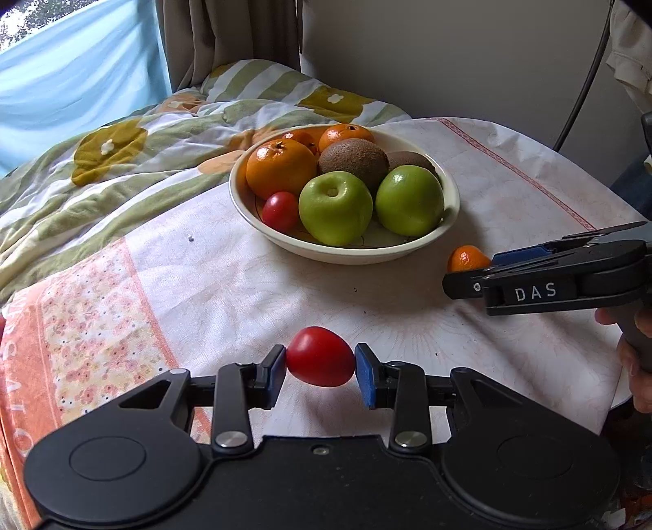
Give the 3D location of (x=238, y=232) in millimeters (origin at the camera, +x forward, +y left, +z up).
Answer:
(253, 71, 43)

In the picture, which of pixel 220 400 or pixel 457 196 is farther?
pixel 457 196

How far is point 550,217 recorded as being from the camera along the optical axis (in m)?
0.292

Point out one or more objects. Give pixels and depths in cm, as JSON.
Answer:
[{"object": "green-and-white floral quilt", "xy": [102, 163], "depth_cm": 62.9}, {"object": "small glossy red tomato", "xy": [320, 357], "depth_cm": 13.8}]

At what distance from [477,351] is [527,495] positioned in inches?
6.71

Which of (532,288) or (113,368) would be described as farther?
(113,368)

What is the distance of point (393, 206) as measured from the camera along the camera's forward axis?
0.217 meters

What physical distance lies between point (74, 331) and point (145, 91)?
4.485 ft

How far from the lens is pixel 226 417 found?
0.233ft

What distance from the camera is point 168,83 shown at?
100.7 cm

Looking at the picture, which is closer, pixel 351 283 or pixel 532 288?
pixel 532 288

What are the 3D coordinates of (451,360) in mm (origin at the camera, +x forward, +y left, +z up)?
(187, -88, -52)

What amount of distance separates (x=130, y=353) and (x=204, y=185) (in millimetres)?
468

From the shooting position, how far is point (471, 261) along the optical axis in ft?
0.662

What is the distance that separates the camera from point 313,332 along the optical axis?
145mm

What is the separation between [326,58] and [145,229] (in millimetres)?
1272

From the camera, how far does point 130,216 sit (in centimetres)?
52.3

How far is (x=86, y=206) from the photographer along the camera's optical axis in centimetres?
53.3
